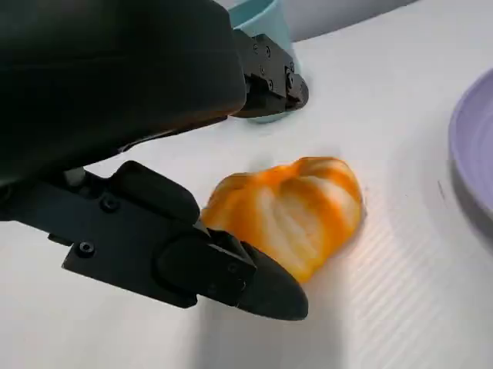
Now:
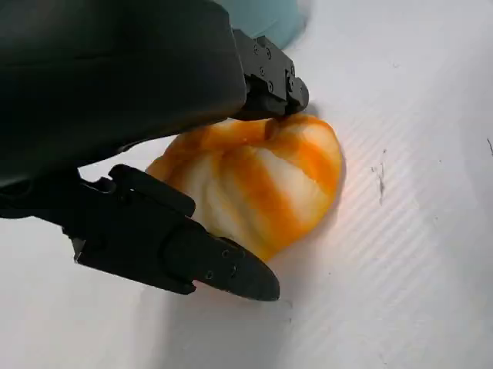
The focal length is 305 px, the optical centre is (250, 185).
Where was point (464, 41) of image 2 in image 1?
[411, 116]
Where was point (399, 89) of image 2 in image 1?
[368, 146]
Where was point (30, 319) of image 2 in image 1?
[57, 330]
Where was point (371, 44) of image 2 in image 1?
[348, 114]
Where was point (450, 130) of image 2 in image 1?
[403, 173]
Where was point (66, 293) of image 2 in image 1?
[94, 305]
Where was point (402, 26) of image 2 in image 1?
[370, 103]
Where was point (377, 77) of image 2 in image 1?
[353, 137]
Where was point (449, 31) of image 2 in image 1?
[401, 108]
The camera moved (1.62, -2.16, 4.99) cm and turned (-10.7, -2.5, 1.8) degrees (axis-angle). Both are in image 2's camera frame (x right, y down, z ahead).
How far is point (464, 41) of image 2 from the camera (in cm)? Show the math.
Same point in image 1: (411, 116)
Lens distortion: small
Without the rotation = (411, 116) rotated by (10.7, 2.5, -1.8) degrees = (436, 44)
Shift in x = 436 − 464 = -28 px
Pixels from centre = 436 − 250 = 186 px
Depth = (focal length × move right − pixels from centre × move ahead) ÷ shift = (305 × 1.62 − 186 × 4.99) ÷ (-28) = (494.1 − 928.14) ÷ (-28) = -434.04 ÷ (-28) = 15.5 cm
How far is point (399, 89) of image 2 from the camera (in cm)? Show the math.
Same point in image 1: (368, 146)
Lens distortion: small
Without the rotation = (368, 146) rotated by (10.7, 2.5, -1.8) degrees = (387, 80)
Shift in x = 387 − 399 = -12 px
Pixels from centre = 387 − 250 = 137 px
Depth = (focal length × move right − pixels from centre × move ahead) ÷ shift = (305 × 1.62 − 137 × 4.99) ÷ (-12) = (494.1 − 683.63) ÷ (-12) = -189.53 ÷ (-12) = 15.8 cm
